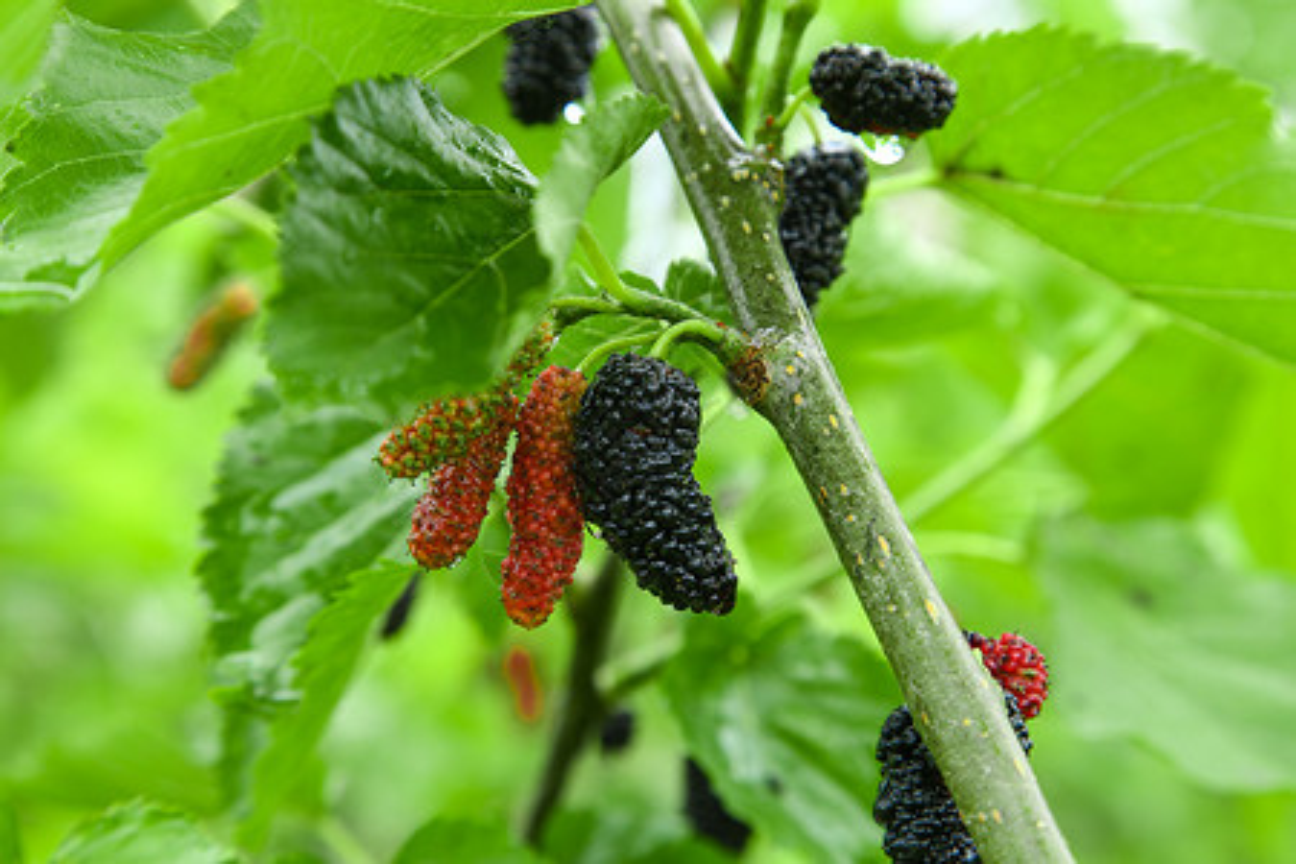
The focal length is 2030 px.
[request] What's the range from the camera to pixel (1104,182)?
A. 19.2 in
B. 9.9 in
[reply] B.
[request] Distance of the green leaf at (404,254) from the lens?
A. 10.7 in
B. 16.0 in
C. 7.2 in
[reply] C.
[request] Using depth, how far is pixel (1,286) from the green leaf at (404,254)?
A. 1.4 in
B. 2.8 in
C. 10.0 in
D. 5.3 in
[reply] A.
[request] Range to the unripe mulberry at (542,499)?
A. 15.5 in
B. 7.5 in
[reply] B.
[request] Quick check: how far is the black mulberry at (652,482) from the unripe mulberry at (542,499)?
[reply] 0.4 in.
